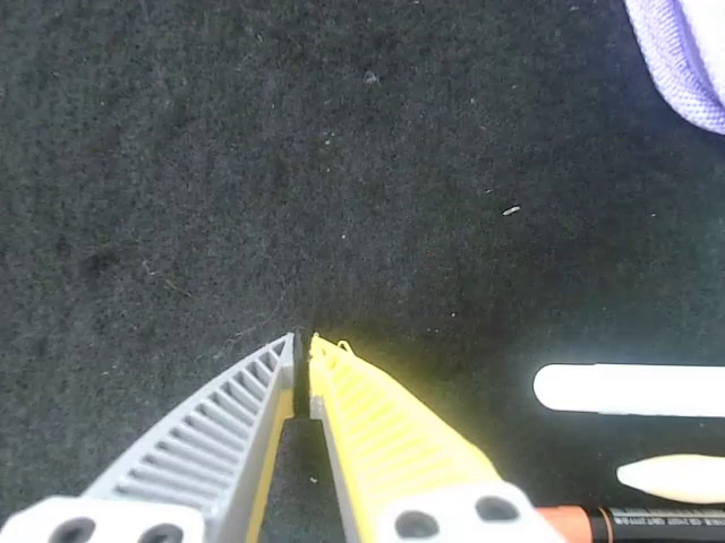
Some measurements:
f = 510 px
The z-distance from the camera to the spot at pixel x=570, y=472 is 132mm.
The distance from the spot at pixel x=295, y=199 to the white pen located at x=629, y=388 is 100mm.
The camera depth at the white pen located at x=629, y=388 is 132mm.
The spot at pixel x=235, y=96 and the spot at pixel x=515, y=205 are 83mm apart.
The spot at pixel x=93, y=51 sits 146mm from the camera.
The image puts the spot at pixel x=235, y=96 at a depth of 144mm.
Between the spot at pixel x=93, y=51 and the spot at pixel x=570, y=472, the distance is 172mm.
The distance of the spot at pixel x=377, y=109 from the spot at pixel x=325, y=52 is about 22mm.
